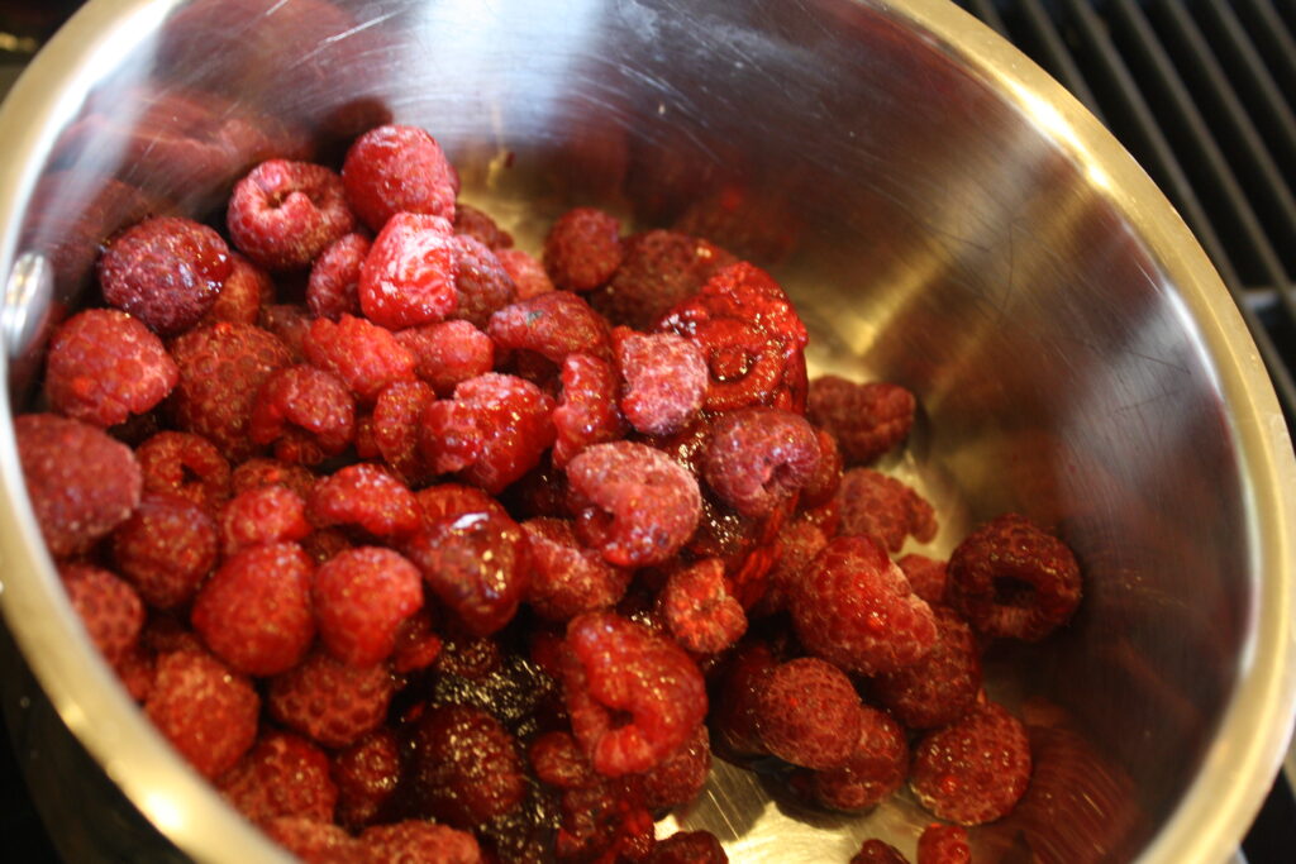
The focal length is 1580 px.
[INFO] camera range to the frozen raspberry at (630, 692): 20.1 centimeters
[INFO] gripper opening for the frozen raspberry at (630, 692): 1.7 centimeters
